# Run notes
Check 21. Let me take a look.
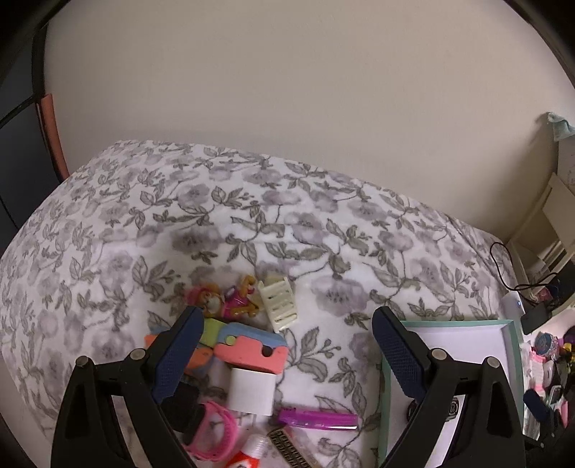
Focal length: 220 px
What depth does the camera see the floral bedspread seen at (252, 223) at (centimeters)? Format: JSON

{"answer_cm": 32.5}

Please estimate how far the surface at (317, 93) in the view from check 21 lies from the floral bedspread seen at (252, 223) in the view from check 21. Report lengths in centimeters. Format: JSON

{"answer_cm": 30.7}

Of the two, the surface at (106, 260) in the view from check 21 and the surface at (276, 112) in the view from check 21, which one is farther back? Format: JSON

{"answer": "surface at (276, 112) in the view from check 21"}

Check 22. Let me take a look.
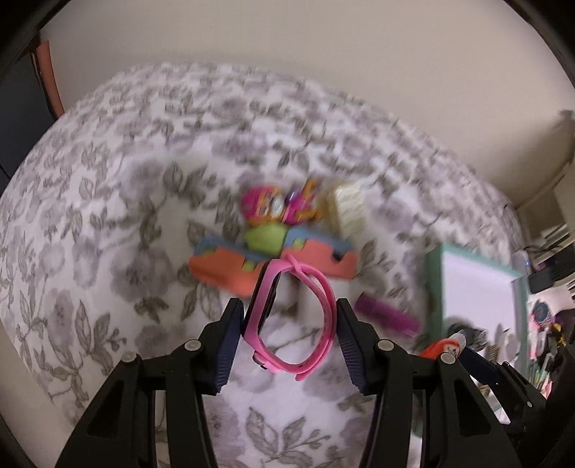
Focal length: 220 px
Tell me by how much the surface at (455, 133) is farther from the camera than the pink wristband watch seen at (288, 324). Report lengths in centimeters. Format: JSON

{"answer_cm": 17.5}

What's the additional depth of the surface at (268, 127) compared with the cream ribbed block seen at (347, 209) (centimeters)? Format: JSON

{"answer_cm": 8.7}

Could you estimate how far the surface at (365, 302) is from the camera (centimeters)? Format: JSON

{"answer_cm": 19.6}

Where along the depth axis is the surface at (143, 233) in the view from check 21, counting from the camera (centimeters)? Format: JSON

{"answer_cm": 29.9}

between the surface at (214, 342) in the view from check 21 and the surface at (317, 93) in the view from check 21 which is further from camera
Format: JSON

{"answer": "surface at (317, 93) in the view from check 21"}

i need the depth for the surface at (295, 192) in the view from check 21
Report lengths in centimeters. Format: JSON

{"answer_cm": 39.6}

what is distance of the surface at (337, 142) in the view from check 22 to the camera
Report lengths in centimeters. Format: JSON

{"answer_cm": 29.5}

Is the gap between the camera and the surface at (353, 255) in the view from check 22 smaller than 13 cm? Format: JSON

{"answer": false}

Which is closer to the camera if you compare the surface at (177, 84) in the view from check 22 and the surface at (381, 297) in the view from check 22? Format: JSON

{"answer": "surface at (381, 297) in the view from check 22"}

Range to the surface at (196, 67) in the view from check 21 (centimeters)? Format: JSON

{"answer_cm": 37.6}

